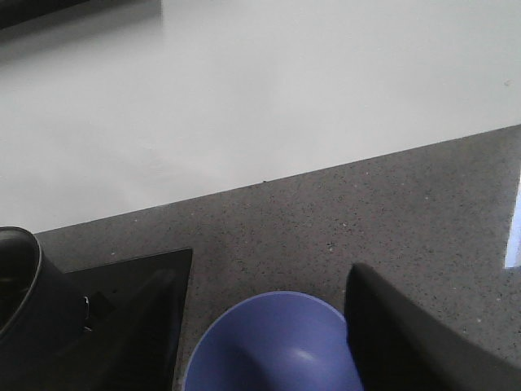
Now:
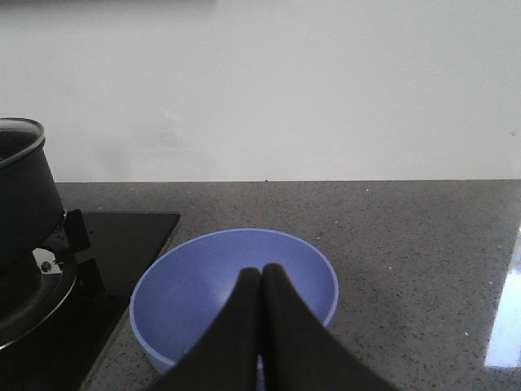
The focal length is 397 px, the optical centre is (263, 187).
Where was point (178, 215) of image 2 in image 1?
[190, 250]
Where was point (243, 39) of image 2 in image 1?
[204, 57]
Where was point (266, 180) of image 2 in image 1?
[264, 181]
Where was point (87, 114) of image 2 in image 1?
[67, 164]
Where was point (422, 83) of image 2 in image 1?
[404, 57]
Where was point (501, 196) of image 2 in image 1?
[502, 154]
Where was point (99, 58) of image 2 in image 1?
[59, 110]
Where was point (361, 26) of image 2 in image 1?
[328, 14]
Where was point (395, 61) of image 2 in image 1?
[371, 41]
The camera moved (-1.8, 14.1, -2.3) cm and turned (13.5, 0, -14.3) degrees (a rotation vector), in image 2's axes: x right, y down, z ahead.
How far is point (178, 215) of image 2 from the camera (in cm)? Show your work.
Same point in image 1: (190, 250)
Lens distortion: small
Corrected for the turn = (190, 250) rotated by (-13.5, 0, 14.3) degrees = (159, 328)
Shift in y = 328 - 215 = 113 px
Pixels from centre = 328 - 187 = 141 px
Depth = (focal length × move down - pixels from centre × move ahead) / shift = (397 × 14.1 - 141 × (-2.3)) / 113 = (5597.7 - (-324.3)) / 113 = 5922 / 113 = 52.4 cm
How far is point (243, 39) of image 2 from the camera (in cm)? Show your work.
Same point in image 1: (204, 57)
Lens distortion: small
Corrected for the turn = (204, 57) rotated by (-13.5, 0, 14.3) degrees = (228, 144)
Shift in y = 144 - 39 = 105 px
Pixels from centre = 144 - 187 = -43 px
Depth = (focal length × move down - pixels from centre × move ahead) / shift = (397 × 14.1 - (-43) × (-2.3)) / 105 = (5597.7 - 98.9) / 105 = 5498.8 / 105 = 52.4 cm
